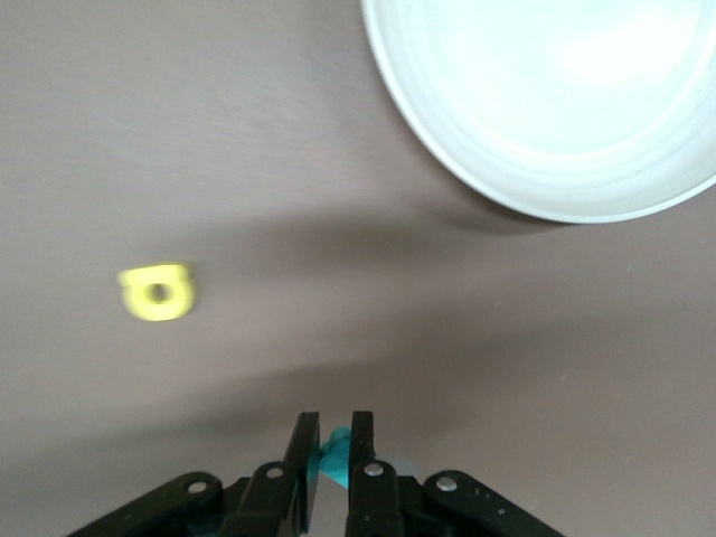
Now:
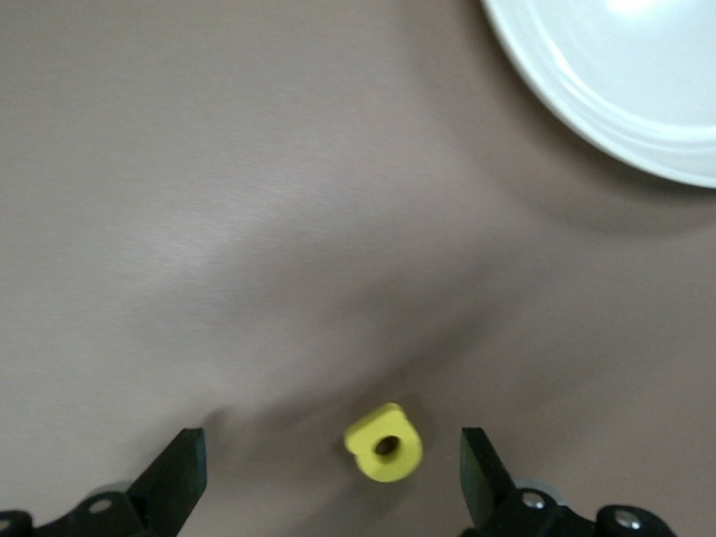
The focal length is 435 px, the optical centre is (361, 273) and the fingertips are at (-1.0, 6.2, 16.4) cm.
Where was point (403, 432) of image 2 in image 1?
[174, 284]
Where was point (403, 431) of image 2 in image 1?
[175, 284]
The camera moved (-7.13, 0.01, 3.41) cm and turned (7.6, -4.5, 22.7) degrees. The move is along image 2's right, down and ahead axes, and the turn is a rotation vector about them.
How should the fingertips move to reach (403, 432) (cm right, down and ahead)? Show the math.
Match in image 1: (174, 284)
Lens distortion: small
Without the rotation = (174, 284) rotated by (-7.6, 4.5, -22.7) degrees = (238, 404)
Shift in x = 238 − 403 = -165 px
Pixels from centre = 238 − 361 = -123 px
Depth = (focal length × move right − pixels from centre × move ahead) ÷ shift = (435 × (-7.13) − (-123) × 3.41) ÷ (-165) = (-3101.55 − (-419.43)) ÷ (-165) = -2682.12 ÷ (-165) = 16.3 cm
Right of the camera = (x − centre x) × depth ÷ focal length = (403 − 361) × 16.3 ÷ 435 = 1.6 cm
Down from the camera = (y − centre y) × depth ÷ focal length = (432 − 273) × 16.3 ÷ 435 = 6.0 cm
Offset = (right, down, depth) − fingertips = (1.6, 6.0, 16.3) − (-1.0, 6.2, 16.4) = (2.6, -0.2, -0.1) cm
Between the fingers? maybe
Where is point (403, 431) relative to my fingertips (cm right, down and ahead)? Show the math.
Match in image 1: (175, 284)
Lens distortion: small
Without the rotation = (175, 284) rotated by (-7.6, 4.5, -22.7) degrees = (239, 404)
Shift in x = 239 − 403 = -164 px
Pixels from centre = 239 − 361 = -122 px
Depth = (focal length × move right − pixels from centre × move ahead) ÷ shift = (435 × (-7.13) − (-122) × 3.41) ÷ (-164) = (-3101.55 − (-416.02)) ÷ (-164) = -2685.53 ÷ (-164) = 16.4 cm
Right of the camera = (x − centre x) × depth ÷ focal length = (403 − 361) × 16.4 ÷ 435 = 1.6 cm
Down from the camera = (y − centre y) × depth ÷ focal length = (431 − 273) × 16.4 ÷ 435 = 6.0 cm
Offset = (right, down, depth) − fingertips = (1.6, 6.0, 16.4) − (-1.0, 6.2, 16.4) = (2.6, -0.2, 0.0) cm
Between the fingers? maybe
